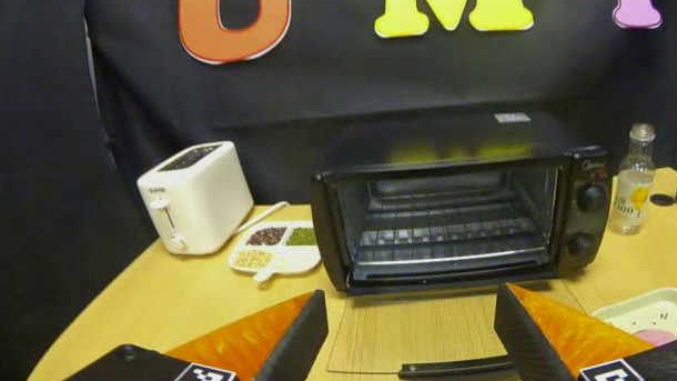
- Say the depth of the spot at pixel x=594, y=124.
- It's about 0.607 m away.
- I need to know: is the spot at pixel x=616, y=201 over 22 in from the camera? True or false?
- false
